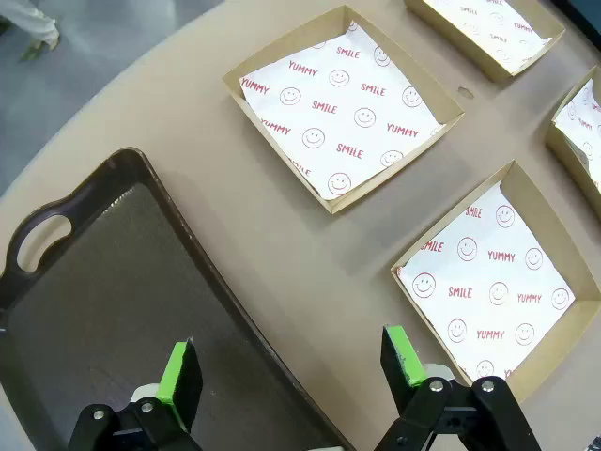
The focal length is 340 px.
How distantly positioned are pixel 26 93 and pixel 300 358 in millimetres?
1625

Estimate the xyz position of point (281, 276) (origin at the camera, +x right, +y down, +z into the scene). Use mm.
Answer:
(-10, 33, 250)

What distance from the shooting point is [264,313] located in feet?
0.809

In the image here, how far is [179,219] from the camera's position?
0.246 m

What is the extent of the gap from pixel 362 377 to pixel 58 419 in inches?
11.56

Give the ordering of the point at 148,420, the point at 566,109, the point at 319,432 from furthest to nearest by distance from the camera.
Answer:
the point at 566,109
the point at 319,432
the point at 148,420

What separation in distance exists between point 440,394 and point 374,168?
0.636ft

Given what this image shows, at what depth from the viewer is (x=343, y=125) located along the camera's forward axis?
0.860ft

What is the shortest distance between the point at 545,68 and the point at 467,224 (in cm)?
21.4

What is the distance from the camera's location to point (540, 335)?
22.2 centimetres

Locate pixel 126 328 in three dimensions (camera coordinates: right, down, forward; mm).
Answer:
(-139, 79, 250)

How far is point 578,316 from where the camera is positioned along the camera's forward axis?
0.673 ft

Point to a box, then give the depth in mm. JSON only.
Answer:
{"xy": [493, 283], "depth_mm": 233}

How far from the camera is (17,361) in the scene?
0.254 meters

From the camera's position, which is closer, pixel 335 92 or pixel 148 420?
pixel 148 420

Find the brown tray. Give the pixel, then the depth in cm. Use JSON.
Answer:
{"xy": [95, 283], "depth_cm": 25.9}

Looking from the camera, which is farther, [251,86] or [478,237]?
[251,86]

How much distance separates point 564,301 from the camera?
221 mm

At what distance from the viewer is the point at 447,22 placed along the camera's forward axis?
243 mm
